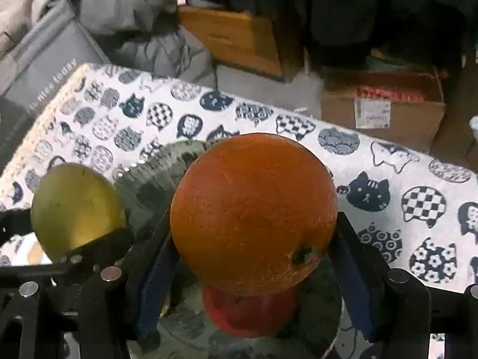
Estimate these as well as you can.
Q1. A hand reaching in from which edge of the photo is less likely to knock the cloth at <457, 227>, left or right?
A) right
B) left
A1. B)

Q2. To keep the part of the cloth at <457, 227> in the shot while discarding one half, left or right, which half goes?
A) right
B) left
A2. B)

